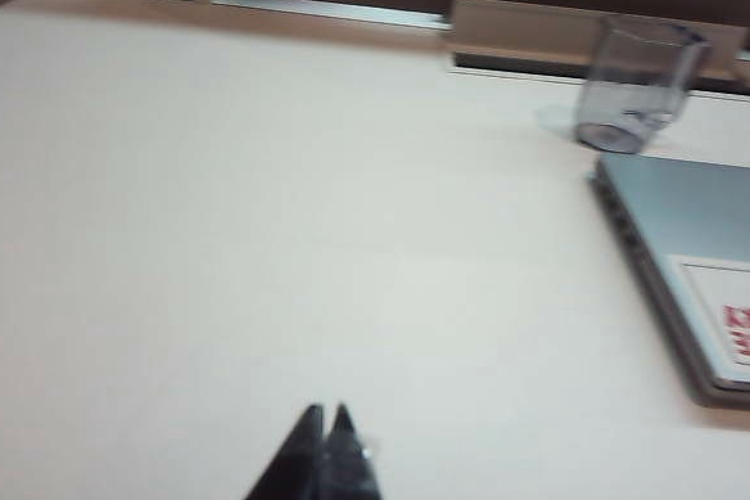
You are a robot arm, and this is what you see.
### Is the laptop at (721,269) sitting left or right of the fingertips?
Right, as far as I can tell.

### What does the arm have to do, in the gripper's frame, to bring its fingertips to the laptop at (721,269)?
Go 20.8 centimetres right, 13.0 centimetres down and 22.2 centimetres forward.

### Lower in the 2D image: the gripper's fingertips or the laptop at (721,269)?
In the 2D image, the gripper's fingertips appear lower than the laptop at (721,269).

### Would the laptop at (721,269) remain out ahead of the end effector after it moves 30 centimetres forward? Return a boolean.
False

